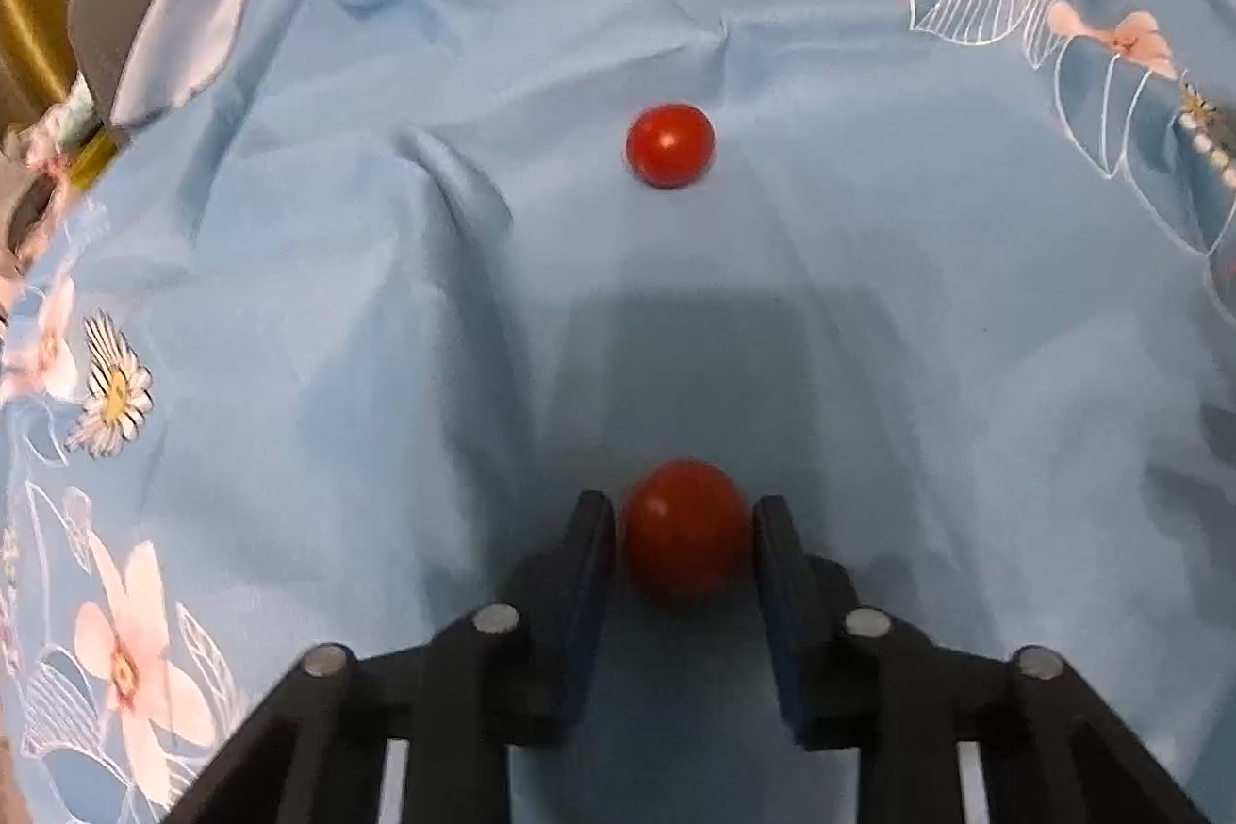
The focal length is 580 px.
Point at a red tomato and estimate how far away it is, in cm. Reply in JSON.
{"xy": [685, 519], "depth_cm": 10.5}
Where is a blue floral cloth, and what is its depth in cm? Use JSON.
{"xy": [979, 293], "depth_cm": 15.3}
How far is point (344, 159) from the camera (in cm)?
15.2
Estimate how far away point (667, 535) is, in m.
0.103
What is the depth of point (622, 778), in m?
0.096
